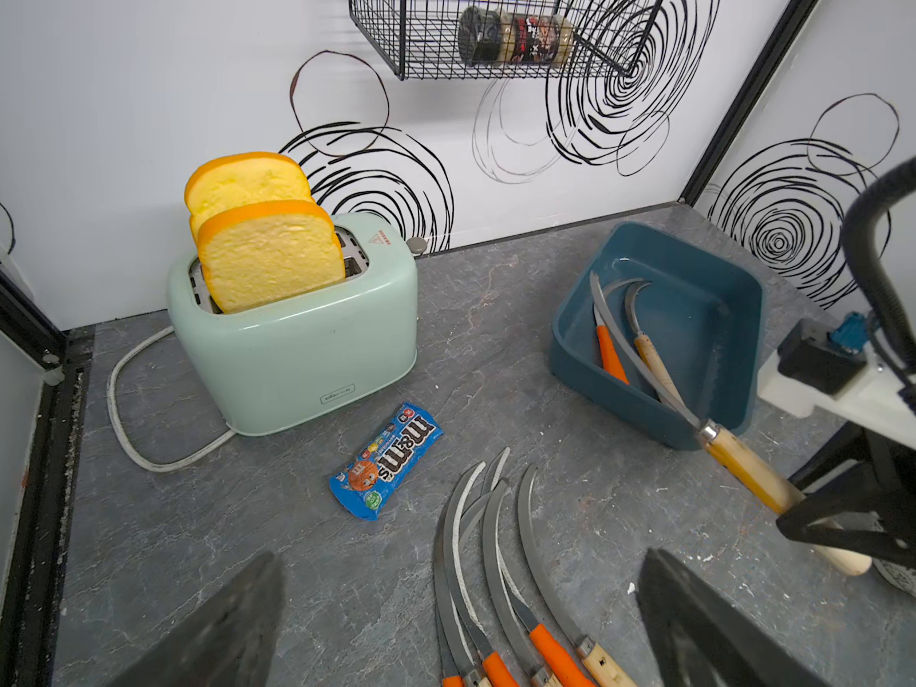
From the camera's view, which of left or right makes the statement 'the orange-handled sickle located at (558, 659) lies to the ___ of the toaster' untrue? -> Left.
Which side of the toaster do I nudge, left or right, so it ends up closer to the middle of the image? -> Left.
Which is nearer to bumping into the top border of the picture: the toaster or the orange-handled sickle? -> The toaster.
